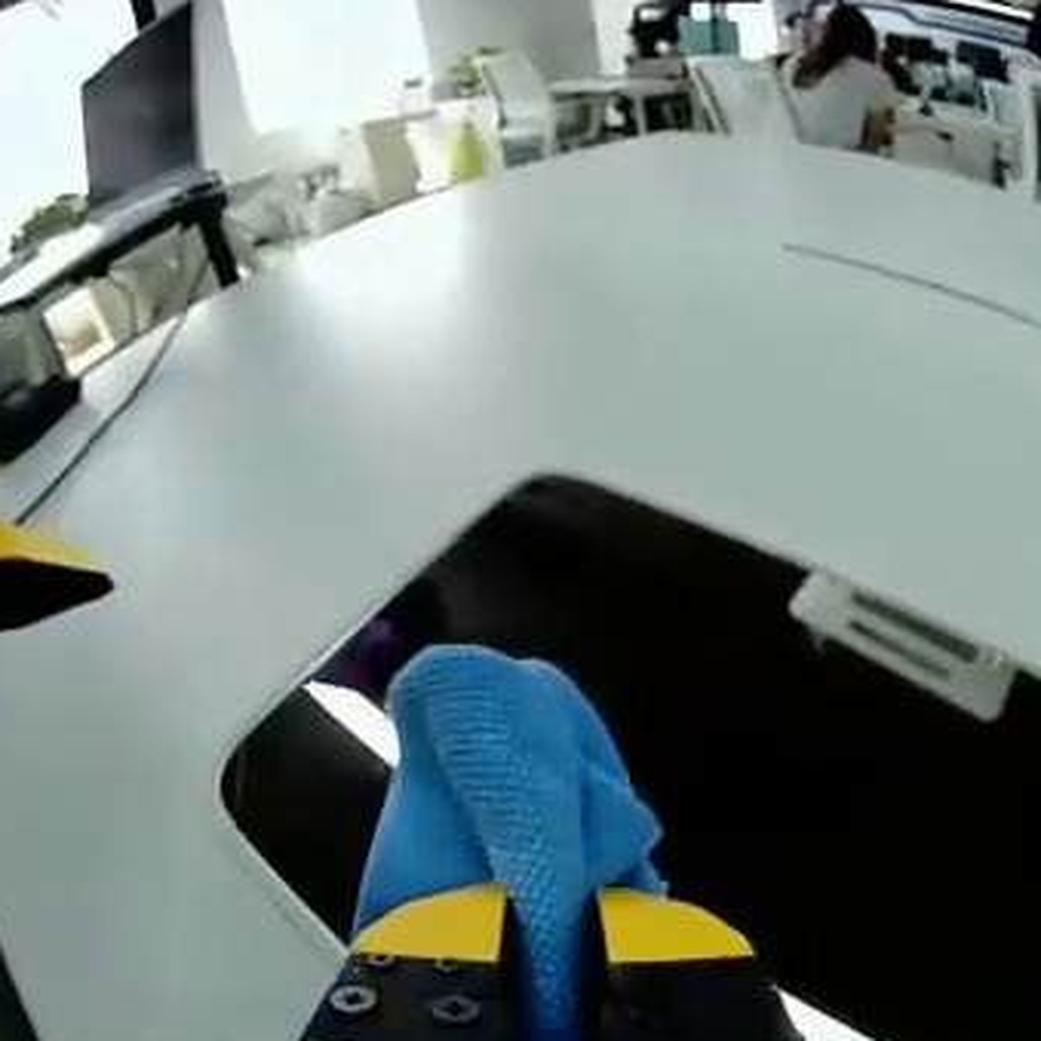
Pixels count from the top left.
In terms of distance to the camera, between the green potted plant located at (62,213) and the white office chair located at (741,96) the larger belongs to the green potted plant.
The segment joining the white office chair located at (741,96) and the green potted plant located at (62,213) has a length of 241.6 cm.
